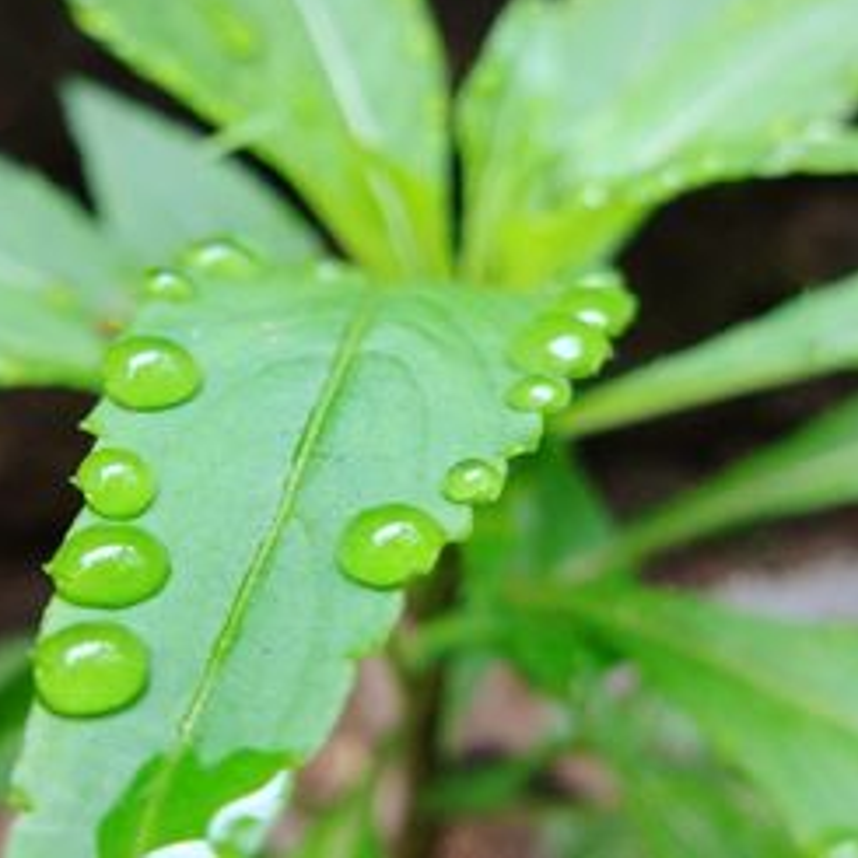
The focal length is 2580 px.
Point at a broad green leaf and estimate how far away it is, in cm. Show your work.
Pixel: (264, 544)
Opposite edges: (96, 852), (425, 285)
Apparent size = √((425 − 96)² + (852 − 285)²) = 656 px
Physical size ≈ 2.5 cm
Depth = focal length × physical size ÷ apparent size = 2580 × 2.5 ÷ 656 = 9.8 cm
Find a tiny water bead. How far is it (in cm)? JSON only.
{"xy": [110, 565], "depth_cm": 9.4}
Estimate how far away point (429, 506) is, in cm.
9.7
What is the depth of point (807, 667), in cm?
13.9
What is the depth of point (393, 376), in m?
0.104
